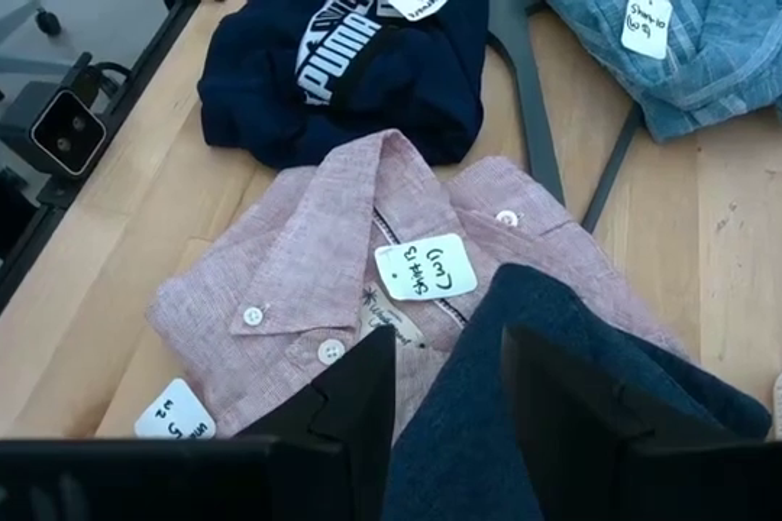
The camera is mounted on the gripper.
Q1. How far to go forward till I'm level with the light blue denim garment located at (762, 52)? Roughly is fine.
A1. about 23 centimeters

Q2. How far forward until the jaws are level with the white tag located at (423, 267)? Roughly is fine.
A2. about 14 centimeters

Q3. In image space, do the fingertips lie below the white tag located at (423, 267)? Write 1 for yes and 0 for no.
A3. 1

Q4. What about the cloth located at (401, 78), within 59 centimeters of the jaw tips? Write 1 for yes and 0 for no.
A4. 1

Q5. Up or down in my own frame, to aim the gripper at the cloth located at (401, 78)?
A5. up

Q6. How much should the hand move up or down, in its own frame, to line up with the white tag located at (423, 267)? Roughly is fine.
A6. down by 3 centimeters

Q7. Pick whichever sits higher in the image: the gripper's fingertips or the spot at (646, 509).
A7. the gripper's fingertips

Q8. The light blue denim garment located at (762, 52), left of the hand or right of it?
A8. right

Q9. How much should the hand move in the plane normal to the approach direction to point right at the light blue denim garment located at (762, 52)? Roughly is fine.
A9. right by 22 centimeters / up by 8 centimeters

